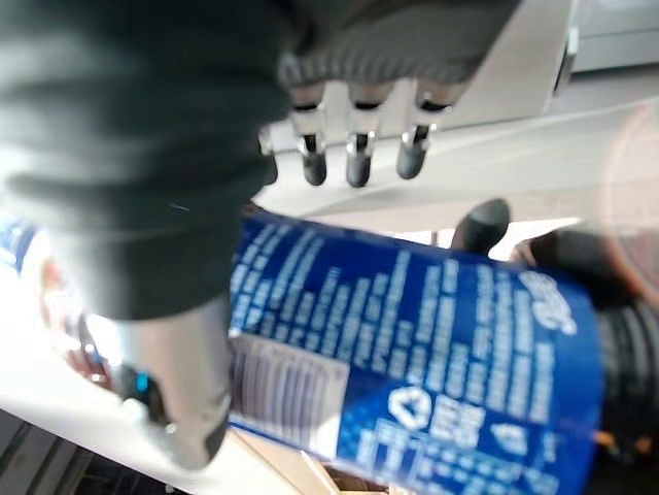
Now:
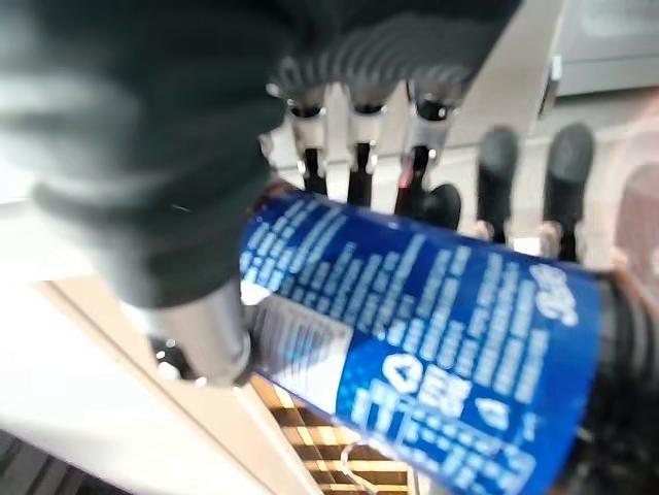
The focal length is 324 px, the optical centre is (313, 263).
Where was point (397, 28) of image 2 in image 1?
on the gripper
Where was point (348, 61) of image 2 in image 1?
on the gripper
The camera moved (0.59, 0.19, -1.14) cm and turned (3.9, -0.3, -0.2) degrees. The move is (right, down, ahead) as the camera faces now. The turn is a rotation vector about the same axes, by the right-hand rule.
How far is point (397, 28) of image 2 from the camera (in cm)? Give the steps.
Match in image 1: it moves with the camera, so can't triangulate
Depth by eye ≈ 6.1 cm
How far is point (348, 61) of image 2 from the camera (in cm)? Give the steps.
Match in image 1: it moves with the camera, so can't triangulate
Depth by eye ≈ 6.5 cm
